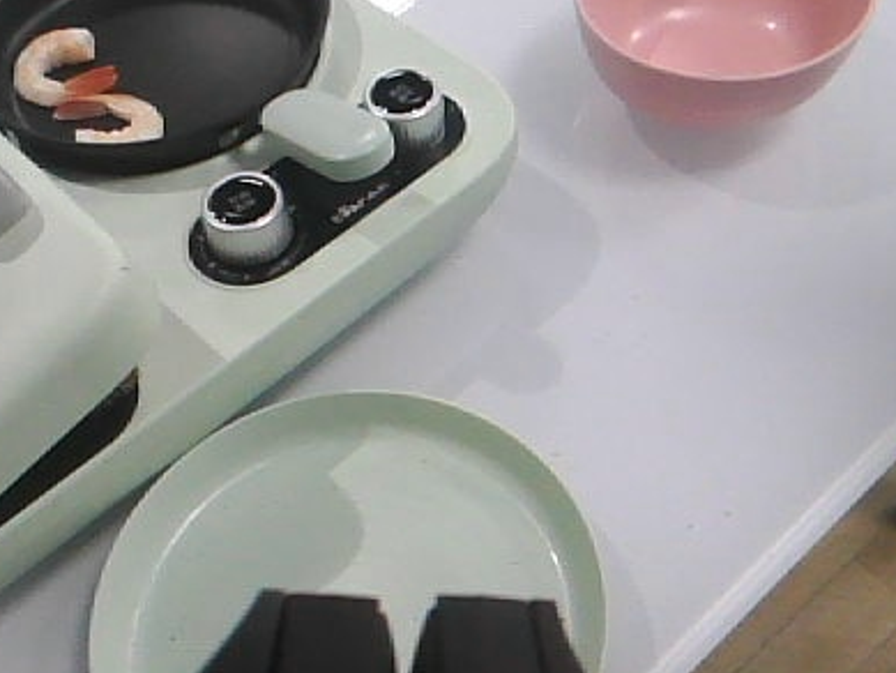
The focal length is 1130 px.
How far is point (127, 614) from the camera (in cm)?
41.3
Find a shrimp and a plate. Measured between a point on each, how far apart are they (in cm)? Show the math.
Shrimp: pixel (72, 44), depth ≈ 51.7 cm
Plate: pixel (395, 496), depth ≈ 43.9 cm
Gap in the image plane ≈ 24.9 cm
Depth gap = 51.7 − 43.9 = 7.8 cm
Straight-line distance = √(gap in the image plane² + depth gap²) = √(24.9² + 7.8²) = 26.1 cm
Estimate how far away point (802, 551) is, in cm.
42.2
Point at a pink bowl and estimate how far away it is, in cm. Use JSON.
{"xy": [717, 21], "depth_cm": 56.1}
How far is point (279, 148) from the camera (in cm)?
43.8
